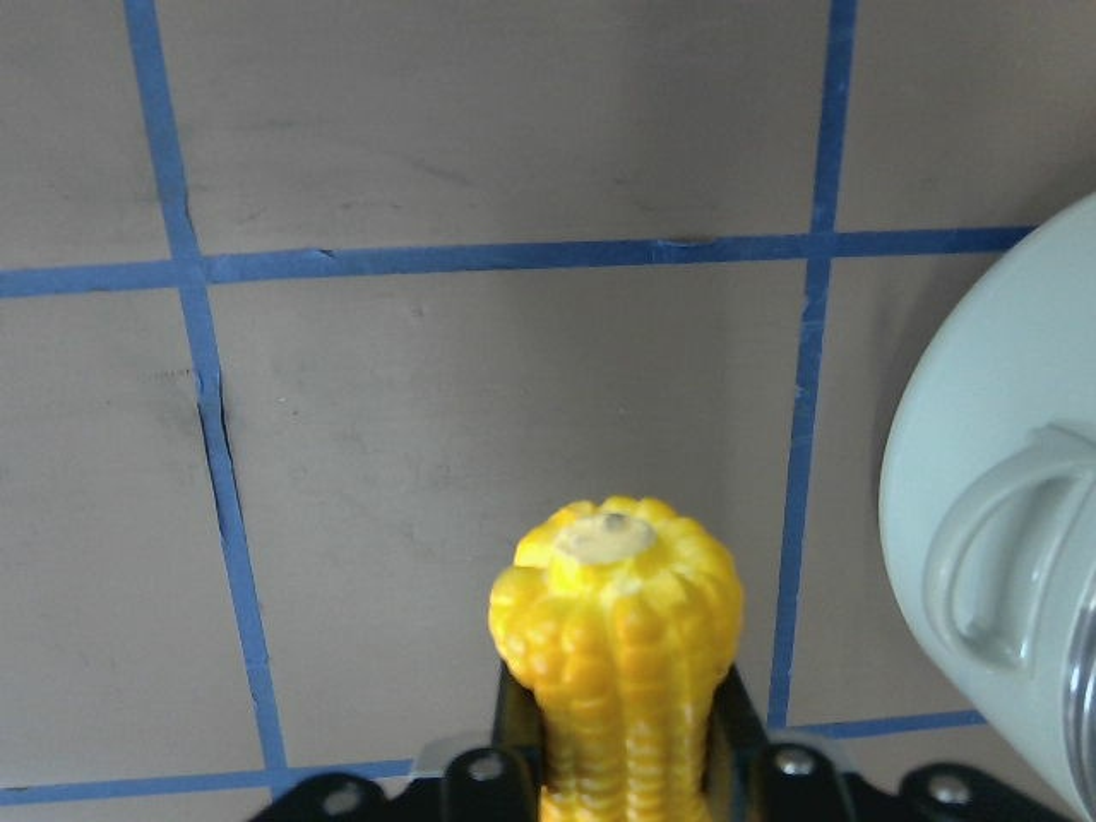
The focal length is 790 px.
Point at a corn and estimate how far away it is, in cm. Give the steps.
Pixel: (613, 615)
Edge pixels: (502, 659), (732, 659)
Size in pixels = 732 - 502 = 230 px
Real size ≈ 3.9 cm
Distance = focal length · real size / size in pixels = 790 · 3.9 / 230 = 13.4 cm
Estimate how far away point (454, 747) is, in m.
0.126
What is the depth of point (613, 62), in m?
0.281
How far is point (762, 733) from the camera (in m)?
0.124
